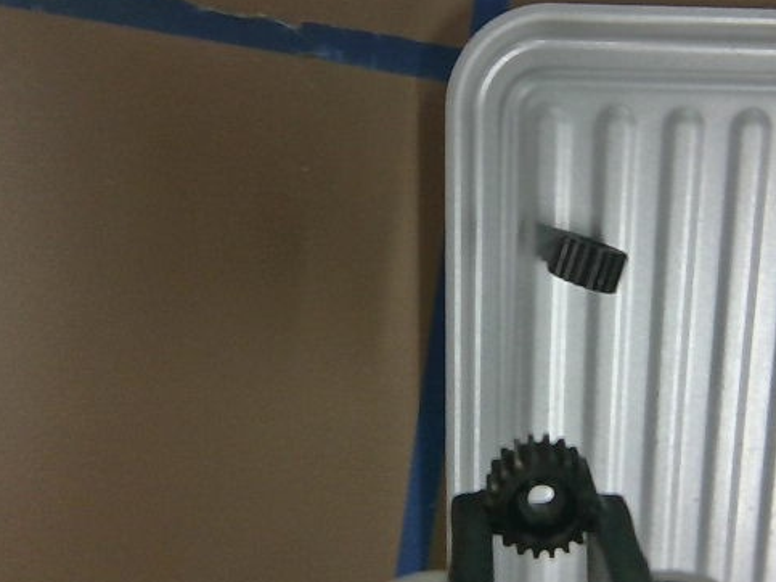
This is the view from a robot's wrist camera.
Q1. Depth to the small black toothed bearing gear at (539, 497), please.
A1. 15.2 cm

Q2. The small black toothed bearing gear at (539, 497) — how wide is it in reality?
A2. 2.2 cm

